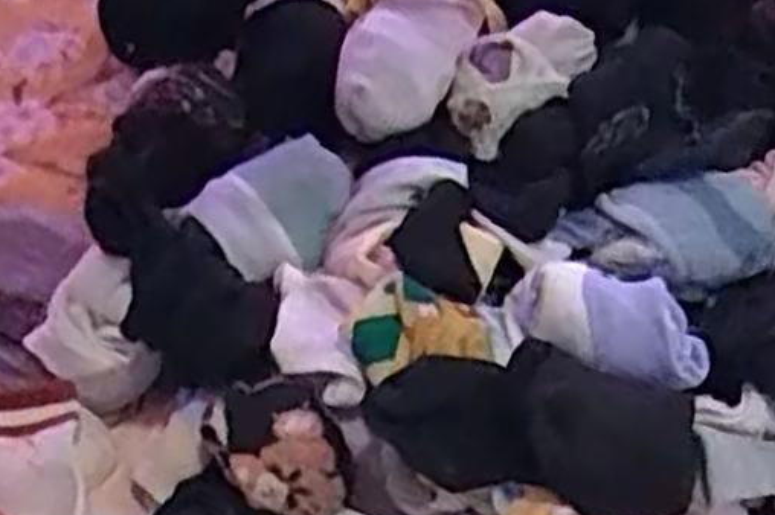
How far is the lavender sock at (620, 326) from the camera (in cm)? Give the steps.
Edge pixels: (505, 301), (709, 355)
Physical span ≈ 9.5 cm
Apparent span = √((709 − 505)² + (355 − 301)²) = 211 px
Focal length ≈ 1180 px
Depth = focal length × physical span / apparent span = 1180 × 9.5 / 211 = 53.1 cm
